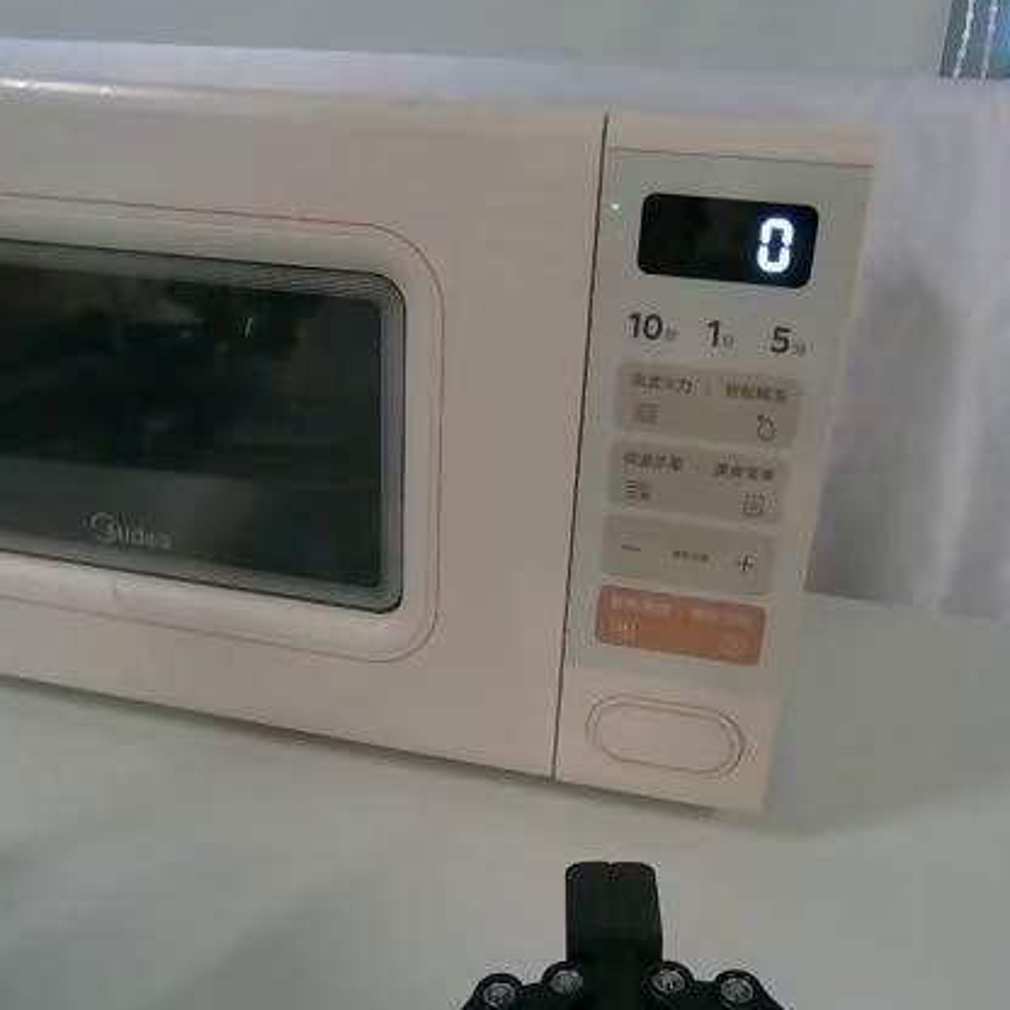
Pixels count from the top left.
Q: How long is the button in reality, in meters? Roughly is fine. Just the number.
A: 0.06
